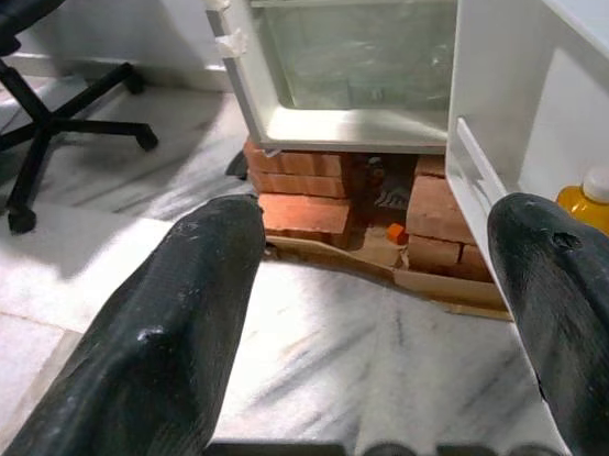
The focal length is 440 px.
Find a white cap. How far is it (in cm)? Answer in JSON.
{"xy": [602, 184], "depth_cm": 37.3}
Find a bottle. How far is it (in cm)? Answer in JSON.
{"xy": [590, 202], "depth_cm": 38.5}
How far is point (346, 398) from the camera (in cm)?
75.4
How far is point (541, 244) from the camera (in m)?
0.077
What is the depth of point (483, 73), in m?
0.494
